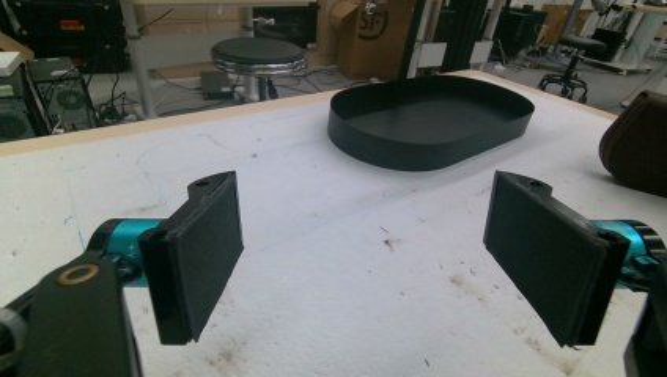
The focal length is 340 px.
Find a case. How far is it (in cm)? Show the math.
Location: (641, 142)
Opposite edges: (632, 101), (632, 187)
Span in the image = 187 - 101 = 86 px
True span ~ 8.5 cm
Depth = focal length * true span / span in the image = 340 * 8.5 / 86 = 33.6 cm
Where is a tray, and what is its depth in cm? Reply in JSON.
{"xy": [428, 118], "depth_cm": 44.4}
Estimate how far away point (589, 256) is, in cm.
6.9
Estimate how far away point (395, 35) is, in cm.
256.9
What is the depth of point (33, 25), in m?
1.951
